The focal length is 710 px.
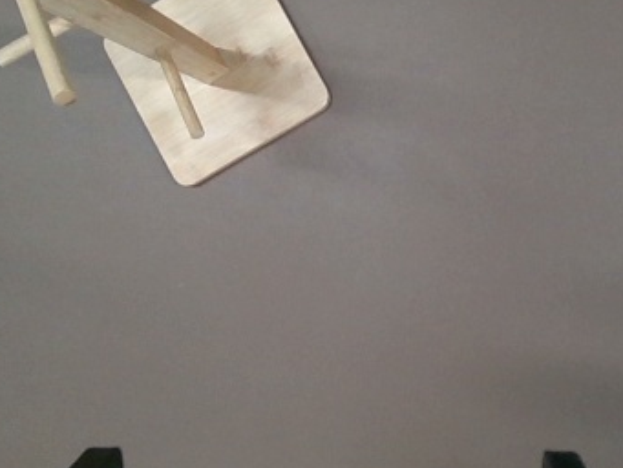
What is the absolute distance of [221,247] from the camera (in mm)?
661

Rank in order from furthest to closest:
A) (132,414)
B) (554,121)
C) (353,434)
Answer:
(132,414) → (353,434) → (554,121)

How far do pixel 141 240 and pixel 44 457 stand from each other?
0.23 meters

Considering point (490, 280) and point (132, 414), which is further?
point (132, 414)

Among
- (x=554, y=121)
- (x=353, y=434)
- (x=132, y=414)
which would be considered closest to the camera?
(x=554, y=121)

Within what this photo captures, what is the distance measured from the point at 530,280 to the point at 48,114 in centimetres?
47.4

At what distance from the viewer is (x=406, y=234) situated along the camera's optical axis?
2.049 feet

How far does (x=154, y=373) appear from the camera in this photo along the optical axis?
0.68 metres

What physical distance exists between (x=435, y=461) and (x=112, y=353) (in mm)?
316

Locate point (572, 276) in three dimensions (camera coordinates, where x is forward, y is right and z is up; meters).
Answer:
(0.596, 0.227, -0.037)

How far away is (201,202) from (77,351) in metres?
0.19

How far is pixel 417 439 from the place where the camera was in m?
0.63

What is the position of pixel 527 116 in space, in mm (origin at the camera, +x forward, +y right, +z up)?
(598, 187, 102)

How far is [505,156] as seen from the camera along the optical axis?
1.980 feet

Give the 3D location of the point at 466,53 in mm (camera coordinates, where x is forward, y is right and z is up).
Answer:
(606, 136, 157)

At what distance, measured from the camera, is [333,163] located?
2.085ft

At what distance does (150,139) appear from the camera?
672 millimetres

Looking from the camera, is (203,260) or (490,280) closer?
(490,280)

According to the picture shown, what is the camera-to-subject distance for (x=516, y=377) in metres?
0.61

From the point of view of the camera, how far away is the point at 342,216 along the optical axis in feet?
2.09

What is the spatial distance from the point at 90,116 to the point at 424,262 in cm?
34.1

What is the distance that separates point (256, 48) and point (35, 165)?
24.2cm
